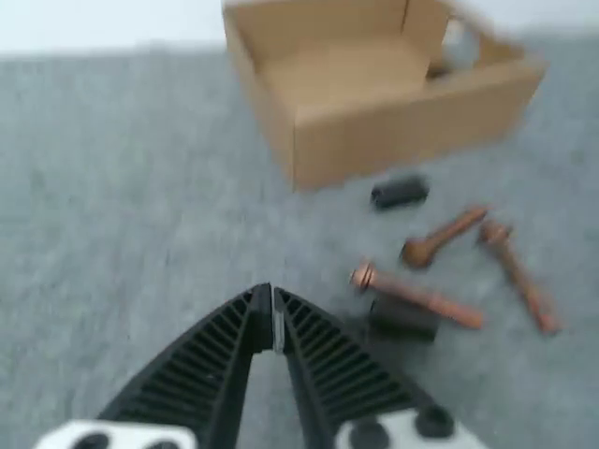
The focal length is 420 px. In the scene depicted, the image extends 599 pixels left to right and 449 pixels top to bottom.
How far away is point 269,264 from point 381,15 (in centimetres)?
29.9

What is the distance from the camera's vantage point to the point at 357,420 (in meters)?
0.073

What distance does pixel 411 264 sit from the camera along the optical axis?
0.838 ft

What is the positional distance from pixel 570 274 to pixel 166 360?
0.256 m

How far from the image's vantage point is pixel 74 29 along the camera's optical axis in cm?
42.1

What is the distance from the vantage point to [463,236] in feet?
0.908

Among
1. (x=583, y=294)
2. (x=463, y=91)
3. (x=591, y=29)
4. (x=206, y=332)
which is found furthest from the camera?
(x=591, y=29)

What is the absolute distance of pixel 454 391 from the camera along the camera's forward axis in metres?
0.214

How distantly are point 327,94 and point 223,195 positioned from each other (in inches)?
5.72

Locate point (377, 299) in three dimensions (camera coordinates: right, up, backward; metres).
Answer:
(0.043, -0.041, -0.230)

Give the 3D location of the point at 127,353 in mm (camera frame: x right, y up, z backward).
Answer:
(-91, -69, -227)

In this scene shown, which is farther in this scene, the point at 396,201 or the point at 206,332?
the point at 396,201

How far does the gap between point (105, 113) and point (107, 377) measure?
235 mm

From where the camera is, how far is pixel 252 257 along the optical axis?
0.873ft

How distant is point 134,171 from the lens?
0.316 metres

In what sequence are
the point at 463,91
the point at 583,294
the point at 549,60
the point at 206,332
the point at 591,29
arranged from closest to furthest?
the point at 206,332, the point at 583,294, the point at 463,91, the point at 549,60, the point at 591,29

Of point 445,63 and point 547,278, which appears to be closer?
point 547,278

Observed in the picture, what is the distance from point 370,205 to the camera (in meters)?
0.295

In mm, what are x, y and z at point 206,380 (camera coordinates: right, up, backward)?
(-19, -32, -88)

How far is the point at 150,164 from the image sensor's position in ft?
1.054

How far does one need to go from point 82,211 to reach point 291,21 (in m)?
0.249

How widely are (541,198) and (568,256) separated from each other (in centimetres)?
5.0

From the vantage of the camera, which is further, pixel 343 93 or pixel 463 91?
pixel 343 93
